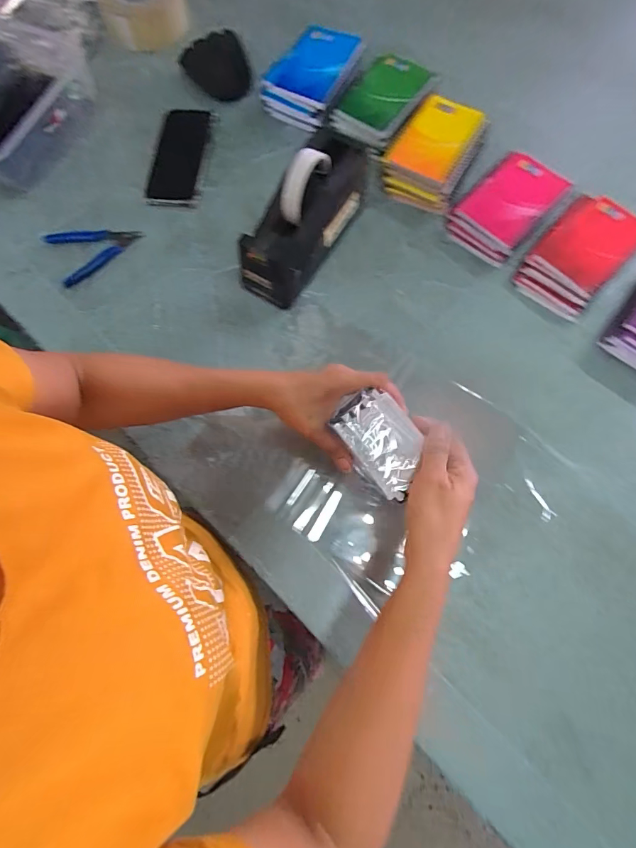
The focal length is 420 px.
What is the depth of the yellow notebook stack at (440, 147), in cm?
57.3
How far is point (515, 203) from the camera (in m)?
0.529
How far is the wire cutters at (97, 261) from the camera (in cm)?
59.9
